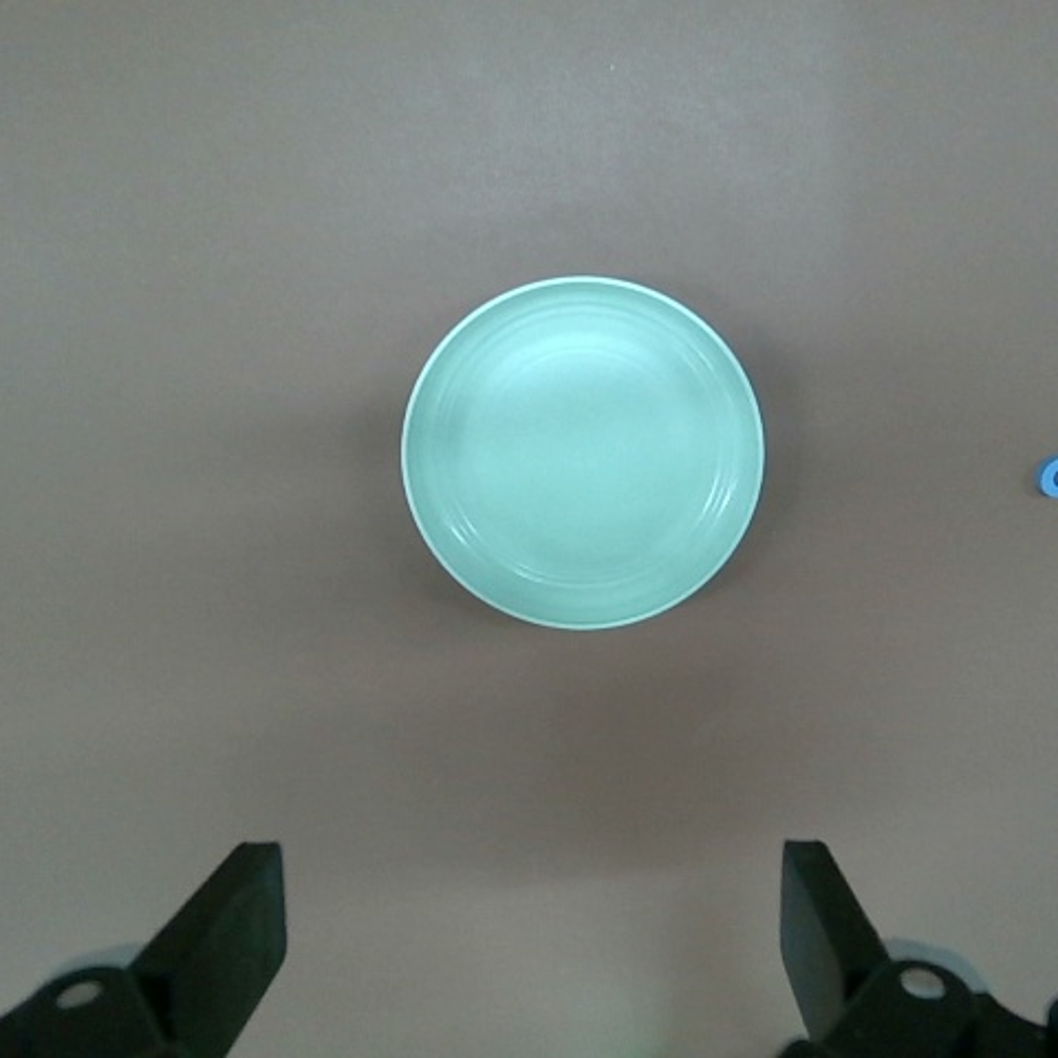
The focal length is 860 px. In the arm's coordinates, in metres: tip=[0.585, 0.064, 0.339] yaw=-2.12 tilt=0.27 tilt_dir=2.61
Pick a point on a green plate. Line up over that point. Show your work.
Green plate: at (585, 435)
Going straight down, the gripper lands at: (564, 438)
Gap right in the picture ≈ 0.012 m
Gap up in the picture ≈ 0.001 m
Picture right, in the arm's axes = (cos(yaw), sin(yaw)) = (cos(-2.12), sin(-2.12)) = (-0.522, -0.853)
Picture up, in the arm's axes = (-sin(yaw), cos(yaw)) = (0.853, -0.522)
Move = gap right * picture right + gap up * picture up = 0.012 * (-0.522, -0.853) + 0.001 * (0.853, -0.522) = (-0.005, -0.011) m
Goal = tip + move = (0.585, 0.064) + (-0.005, -0.011) = (0.580, 0.053) m
Distance to move = sqrt((-0.005)^2 + (-0.011)^2) = 0.012 m
Lined up already (within 0.02 m)? 0.012 < 0.02, so yes
